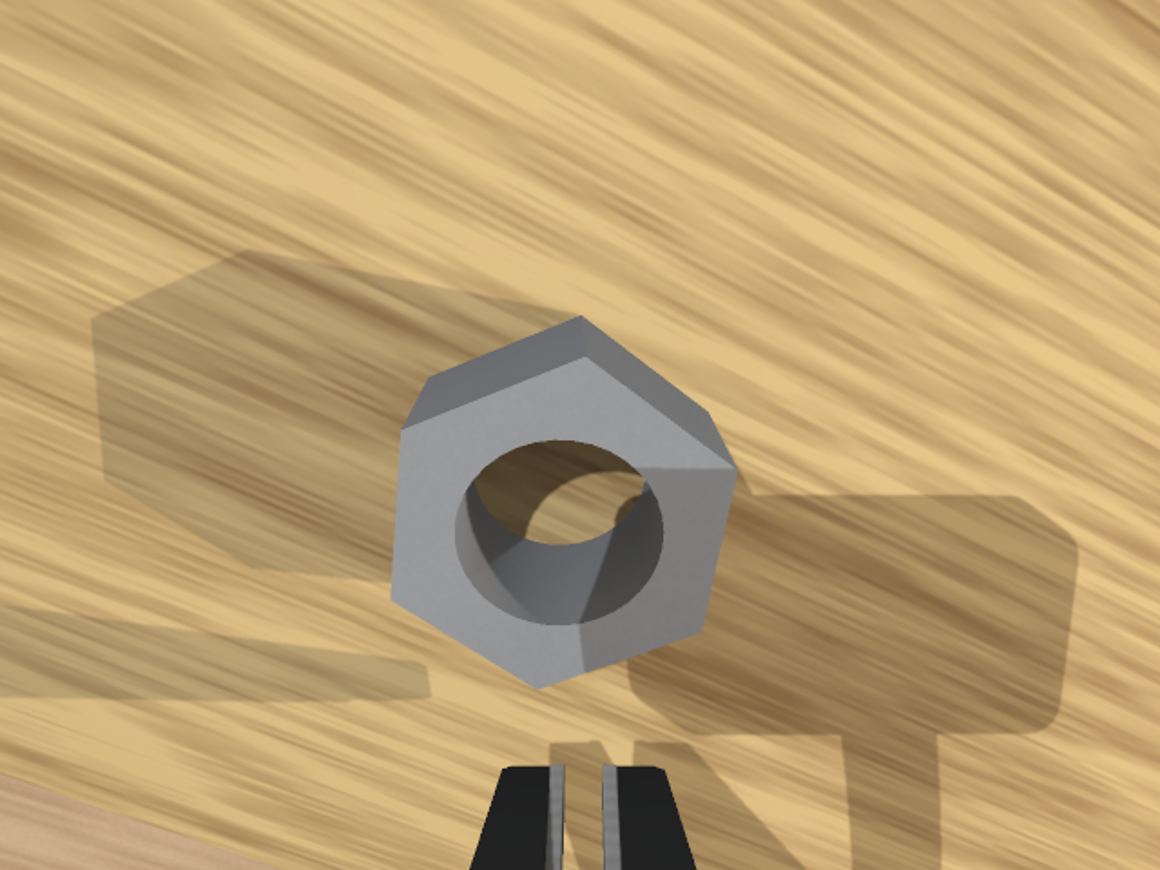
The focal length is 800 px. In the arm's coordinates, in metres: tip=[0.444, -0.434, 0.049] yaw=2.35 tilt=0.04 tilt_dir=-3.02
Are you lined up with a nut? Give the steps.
Nut: pixel (557, 586)
Going straight down, the gripper lands at: (580, 702)
Error right in the picture: about -0.004 m
Error up in the picture: about 0.028 m
Picture right, in the arm's axes = (cos(yaw), sin(yaw)) = (cos(2.35), sin(2.35)) = (-0.703, 0.711)
Picture up, in the arm's axes = (-sin(yaw), cos(yaw)) = (-0.711, -0.703)
Move = error right * picture right + error up * picture up = -0.004 * (-0.703, 0.711) + 0.028 * (-0.711, -0.703) = (-0.017, -0.023) m
New position = tip + move = (0.444, -0.434) + (-0.017, -0.023) = (0.427, -0.457) m
Length of the move = sqrt((-0.017)^2 + (-0.023)^2) = 0.029 m
Lined up (within 0.02 m)? 0.029 >= 0.02, so no
